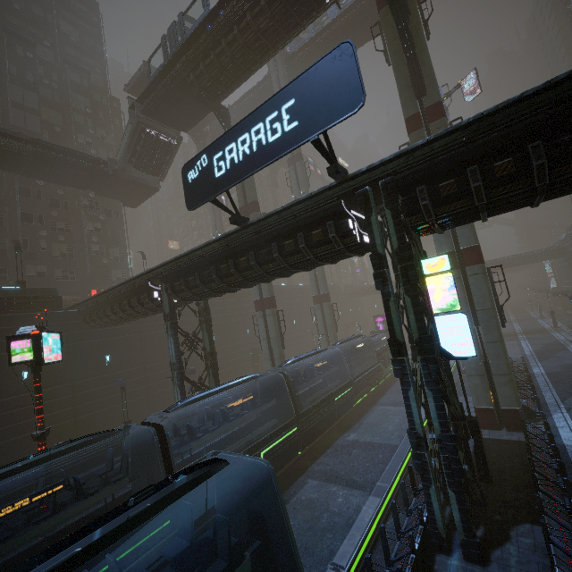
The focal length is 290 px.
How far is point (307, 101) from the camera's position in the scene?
27.3ft

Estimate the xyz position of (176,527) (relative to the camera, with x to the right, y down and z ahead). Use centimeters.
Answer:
(-421, 931, 1101)

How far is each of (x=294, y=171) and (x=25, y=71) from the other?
33985mm

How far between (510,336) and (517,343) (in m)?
6.21

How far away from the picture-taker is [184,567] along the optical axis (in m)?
5.95

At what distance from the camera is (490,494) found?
11.0 metres

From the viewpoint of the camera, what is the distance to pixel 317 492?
14797 mm

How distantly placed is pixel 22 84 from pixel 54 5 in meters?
16.1

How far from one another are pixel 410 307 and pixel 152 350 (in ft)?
90.1

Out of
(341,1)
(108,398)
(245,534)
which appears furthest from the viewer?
(341,1)

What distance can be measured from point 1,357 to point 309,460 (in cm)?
2283

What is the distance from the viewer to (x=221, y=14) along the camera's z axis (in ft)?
66.0

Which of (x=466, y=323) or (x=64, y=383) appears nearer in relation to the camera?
(x=466, y=323)

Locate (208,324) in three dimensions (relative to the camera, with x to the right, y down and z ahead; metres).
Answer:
(-5.23, 2.63, 19.36)

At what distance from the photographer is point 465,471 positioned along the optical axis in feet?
30.1

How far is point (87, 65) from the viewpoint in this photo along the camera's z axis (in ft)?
137

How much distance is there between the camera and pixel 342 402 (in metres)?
22.3

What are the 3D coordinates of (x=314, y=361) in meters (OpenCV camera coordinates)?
(4.88, 13.10, 49.59)

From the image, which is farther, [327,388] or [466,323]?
[327,388]

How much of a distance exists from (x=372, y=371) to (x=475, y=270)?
15056mm

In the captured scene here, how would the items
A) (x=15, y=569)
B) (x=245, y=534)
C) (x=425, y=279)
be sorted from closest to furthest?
(x=15, y=569), (x=245, y=534), (x=425, y=279)

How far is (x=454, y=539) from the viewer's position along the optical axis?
9.33m

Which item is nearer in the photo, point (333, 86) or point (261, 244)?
point (333, 86)
